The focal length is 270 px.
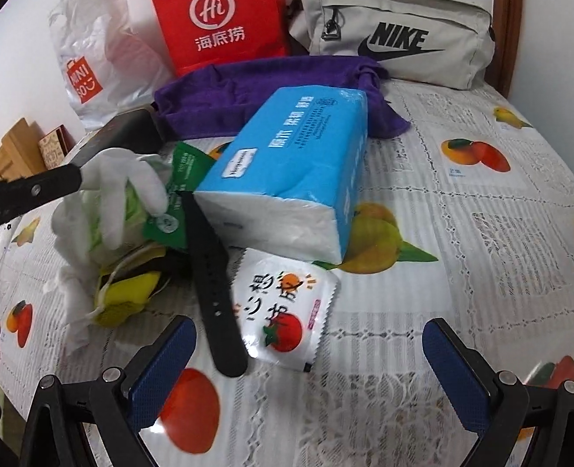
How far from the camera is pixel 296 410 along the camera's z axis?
0.12 metres

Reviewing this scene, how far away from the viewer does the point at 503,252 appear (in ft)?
0.49

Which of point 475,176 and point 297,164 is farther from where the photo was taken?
point 475,176

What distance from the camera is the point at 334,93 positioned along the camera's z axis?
0.670 feet

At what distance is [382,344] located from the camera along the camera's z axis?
132mm

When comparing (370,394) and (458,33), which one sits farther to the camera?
(458,33)

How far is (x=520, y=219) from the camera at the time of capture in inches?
6.49

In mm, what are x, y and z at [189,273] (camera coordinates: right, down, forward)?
(-69, 28, 179)

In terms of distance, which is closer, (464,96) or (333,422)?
(333,422)

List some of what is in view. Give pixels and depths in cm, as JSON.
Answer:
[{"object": "black strap", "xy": [213, 289], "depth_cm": 15.9}, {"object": "tomato sachet", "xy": [282, 306], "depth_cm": 15.2}, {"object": "grey Nike pouch", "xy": [395, 32], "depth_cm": 30.5}, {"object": "blue tissue pack", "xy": [303, 154], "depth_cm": 15.3}, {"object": "round table", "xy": [499, 224], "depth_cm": 16.6}]

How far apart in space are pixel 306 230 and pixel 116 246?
12.0 centimetres

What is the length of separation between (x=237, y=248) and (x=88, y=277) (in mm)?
152

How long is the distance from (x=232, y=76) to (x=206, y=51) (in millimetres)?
83

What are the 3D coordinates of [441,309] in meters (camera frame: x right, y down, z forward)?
(0.092, 0.045, 0.137)

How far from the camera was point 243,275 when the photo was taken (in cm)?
17.0

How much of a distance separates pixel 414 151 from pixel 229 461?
0.944 ft

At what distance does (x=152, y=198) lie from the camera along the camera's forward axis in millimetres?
157

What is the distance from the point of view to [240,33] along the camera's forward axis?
0.38 meters
